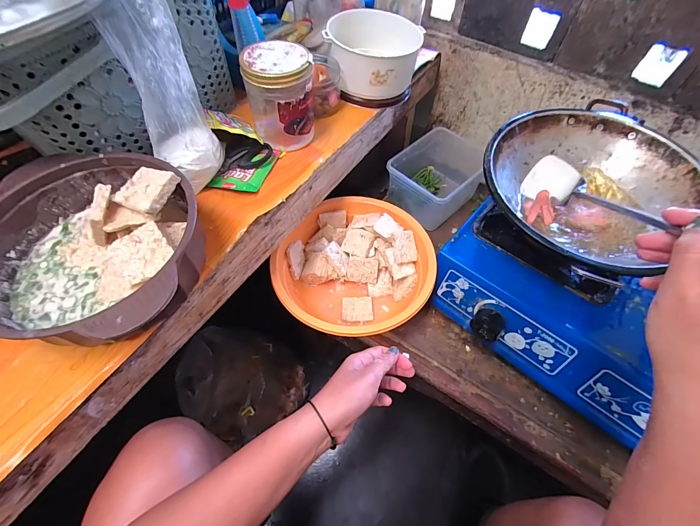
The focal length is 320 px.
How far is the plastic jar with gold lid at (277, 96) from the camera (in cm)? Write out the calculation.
Endpoints: (276, 40), (279, 150)
Actual span ≈ 15.2 cm
Apparent span = sqrt((279 - 276)^2 + (150 - 40)^2) = 110 px
Distance = focal length * actual span / apparent span = 320 * 15.2 / 110 = 44.2 cm
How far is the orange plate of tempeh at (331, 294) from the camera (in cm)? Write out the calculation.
Endpoints: (269, 266), (436, 266)
Actual span ≈ 29.6 cm
Apparent span = 436 - 269 = 167 px
Distance = focal length * actual span / apparent span = 320 * 29.6 / 167 = 56.7 cm
